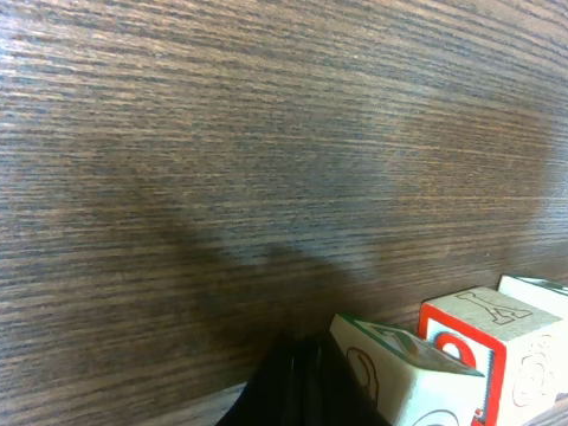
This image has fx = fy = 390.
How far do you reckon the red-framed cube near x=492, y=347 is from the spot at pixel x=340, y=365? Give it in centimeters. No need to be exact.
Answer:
5
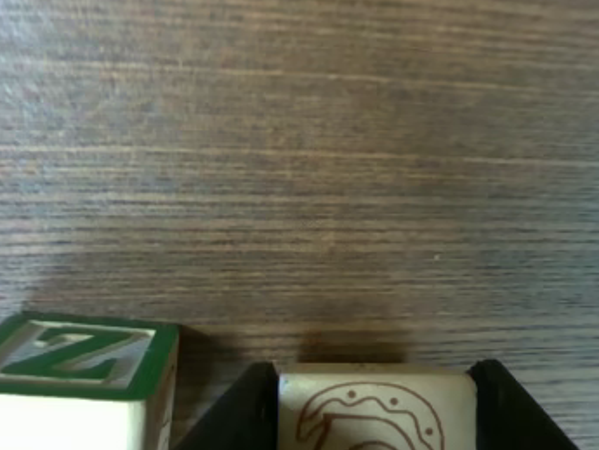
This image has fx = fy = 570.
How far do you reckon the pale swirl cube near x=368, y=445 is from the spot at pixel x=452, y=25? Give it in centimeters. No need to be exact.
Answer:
8
